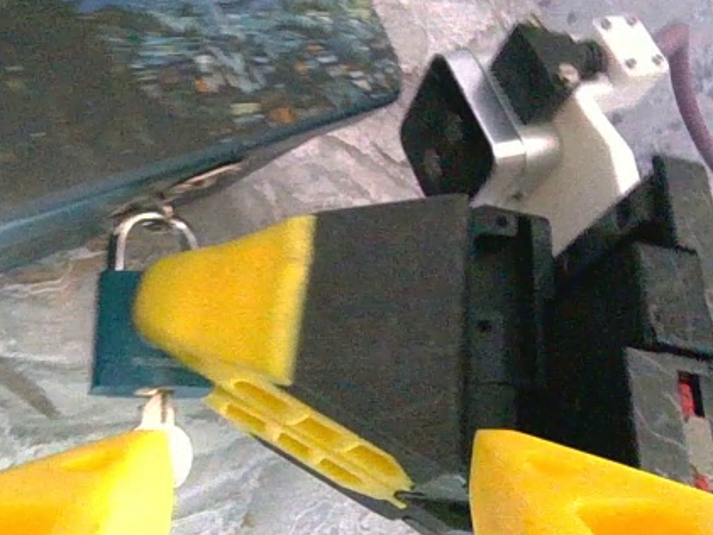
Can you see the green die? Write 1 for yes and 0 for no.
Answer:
0
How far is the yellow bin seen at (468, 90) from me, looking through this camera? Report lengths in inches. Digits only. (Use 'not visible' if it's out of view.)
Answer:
not visible
What distance is the key seen at (156, 408) from the camera at? Report lengths in inches. Digits only. (Use 'not visible' if it's out of view.)
Answer:
5.1
Guess how far point (700, 242) is from the lens. Report lengths in inches. Digits only.
Answer:
4.9
How far would I have to move to get from point (63, 85) to point (104, 219) in a straight line? Report lengths in inches. Digits only.
Answer:
1.4
